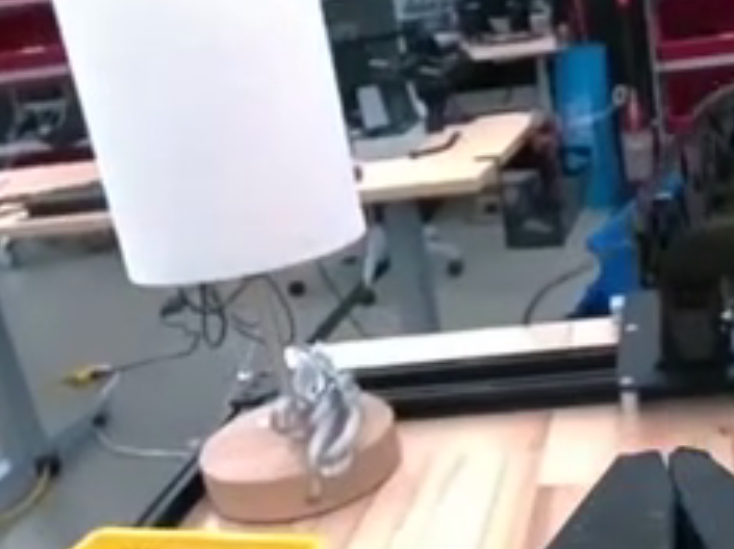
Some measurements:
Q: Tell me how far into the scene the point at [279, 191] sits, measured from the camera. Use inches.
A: 25.5 in
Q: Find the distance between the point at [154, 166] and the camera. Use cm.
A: 63.9 cm
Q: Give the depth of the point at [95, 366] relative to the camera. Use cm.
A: 353.7 cm
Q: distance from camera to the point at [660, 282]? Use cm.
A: 70.7 cm
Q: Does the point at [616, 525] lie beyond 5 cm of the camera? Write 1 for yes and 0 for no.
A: 1
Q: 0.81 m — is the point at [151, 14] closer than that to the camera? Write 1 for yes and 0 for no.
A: 1
